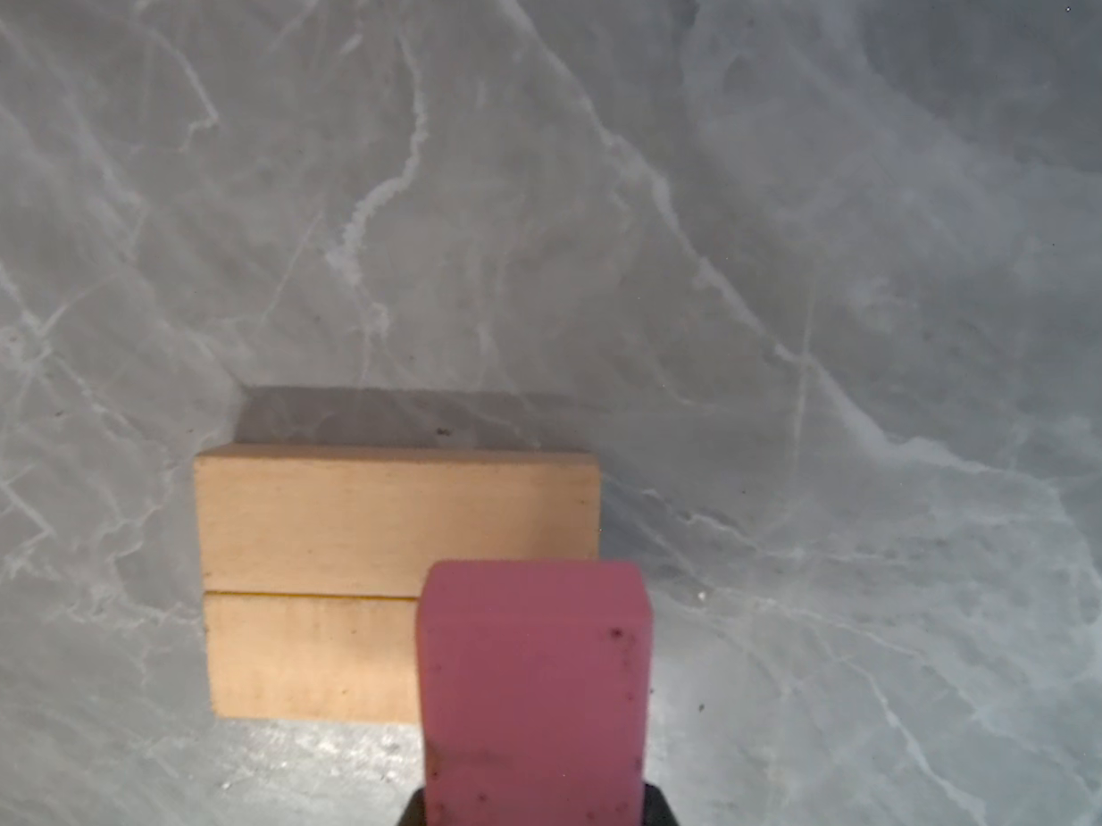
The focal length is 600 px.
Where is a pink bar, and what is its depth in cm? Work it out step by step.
Pixel: (535, 634)
Edge pixels: (426, 780), (642, 780)
Size in pixels = 642 − 426 = 216 px
Real size ≈ 2.8 cm
Distance from the camera = focal length × real size ÷ size in pixels = 600 × 2.8 ÷ 216 = 7.8 cm
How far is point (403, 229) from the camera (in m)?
0.116
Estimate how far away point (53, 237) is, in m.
0.117
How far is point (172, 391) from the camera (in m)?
0.122
